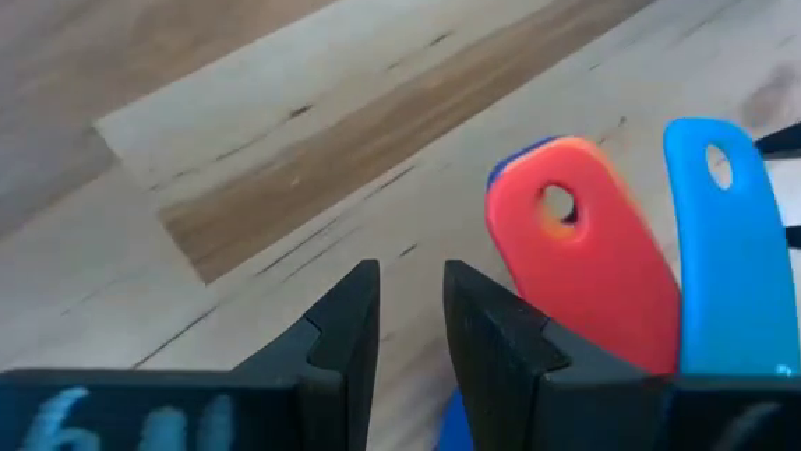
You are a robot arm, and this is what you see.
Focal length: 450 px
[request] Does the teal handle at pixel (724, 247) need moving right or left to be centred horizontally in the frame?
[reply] Left
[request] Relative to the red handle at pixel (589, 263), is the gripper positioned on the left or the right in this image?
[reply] Left
